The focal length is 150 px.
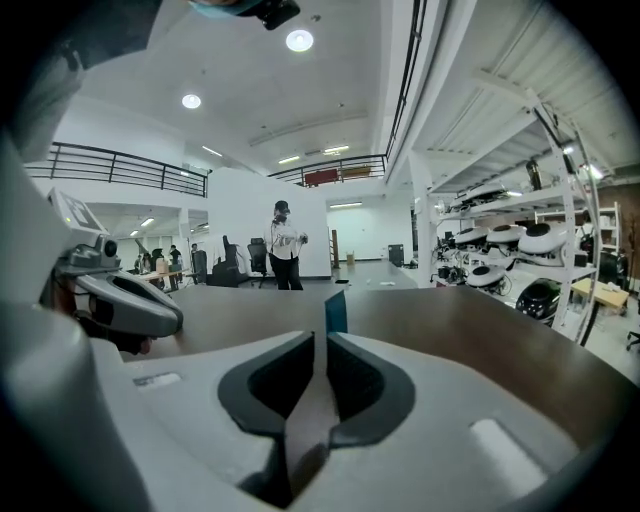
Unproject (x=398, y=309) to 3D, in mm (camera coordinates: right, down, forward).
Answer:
(176, 116, 322)

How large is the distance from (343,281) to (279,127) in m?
6.780

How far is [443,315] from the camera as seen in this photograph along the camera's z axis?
0.855ft

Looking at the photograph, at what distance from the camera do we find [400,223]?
505.0 centimetres

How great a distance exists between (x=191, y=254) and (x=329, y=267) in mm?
3915

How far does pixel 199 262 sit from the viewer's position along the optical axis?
11.475 ft

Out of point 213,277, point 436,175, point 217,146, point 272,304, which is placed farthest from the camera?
point 217,146

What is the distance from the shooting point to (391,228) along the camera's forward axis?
202.29 inches

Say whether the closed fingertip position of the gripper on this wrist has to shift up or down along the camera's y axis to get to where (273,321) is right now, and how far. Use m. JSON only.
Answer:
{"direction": "down", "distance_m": 0.084}

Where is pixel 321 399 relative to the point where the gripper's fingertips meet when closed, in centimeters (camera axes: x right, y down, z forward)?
(0.5, 9.8, 2.2)

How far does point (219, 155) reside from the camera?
15.376ft

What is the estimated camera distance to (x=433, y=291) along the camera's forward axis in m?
0.392

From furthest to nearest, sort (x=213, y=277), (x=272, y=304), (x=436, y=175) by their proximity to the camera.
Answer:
(x=436, y=175), (x=213, y=277), (x=272, y=304)

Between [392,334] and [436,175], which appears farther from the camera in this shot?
[436,175]

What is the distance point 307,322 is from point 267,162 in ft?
30.431

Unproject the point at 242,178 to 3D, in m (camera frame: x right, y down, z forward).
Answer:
(-2.226, -2.260, 3.602)

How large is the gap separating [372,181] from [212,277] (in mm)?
4819

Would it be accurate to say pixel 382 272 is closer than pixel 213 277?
No

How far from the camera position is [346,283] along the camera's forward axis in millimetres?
2312

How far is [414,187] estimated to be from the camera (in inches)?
83.12

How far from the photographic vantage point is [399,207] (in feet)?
16.326

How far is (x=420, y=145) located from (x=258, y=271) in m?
4.009

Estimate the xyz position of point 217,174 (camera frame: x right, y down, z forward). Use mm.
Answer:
(-3263, -2652, 3756)

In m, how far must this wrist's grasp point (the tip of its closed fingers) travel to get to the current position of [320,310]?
0.262

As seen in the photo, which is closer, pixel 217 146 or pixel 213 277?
pixel 213 277

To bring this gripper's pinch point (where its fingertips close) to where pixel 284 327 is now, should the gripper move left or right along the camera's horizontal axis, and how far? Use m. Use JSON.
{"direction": "left", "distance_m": 0.071}

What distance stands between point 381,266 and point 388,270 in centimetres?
64.3
